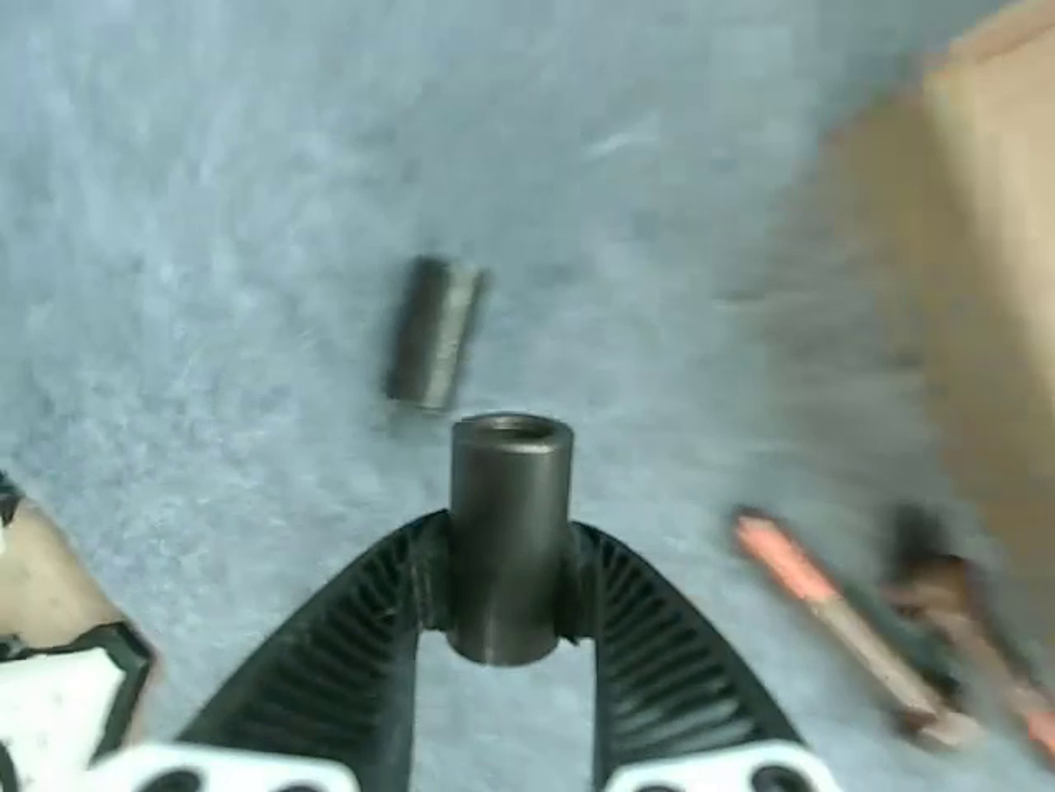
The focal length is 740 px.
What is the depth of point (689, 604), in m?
0.10
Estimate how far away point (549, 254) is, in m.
0.18
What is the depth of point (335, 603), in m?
0.10
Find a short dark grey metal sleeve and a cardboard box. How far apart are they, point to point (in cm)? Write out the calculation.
Short dark grey metal sleeve: at (511, 461), depth ≈ 10.5 cm
Cardboard box: at (950, 164), depth ≈ 13.2 cm
Offset across the image ≈ 9.2 cm
Depth offset = 13.2 - 10.5 = 2.7 cm
Straight-line distance = √(offset across the image² + depth offset²) = √(9.2² + 2.7²) = 9.6 cm
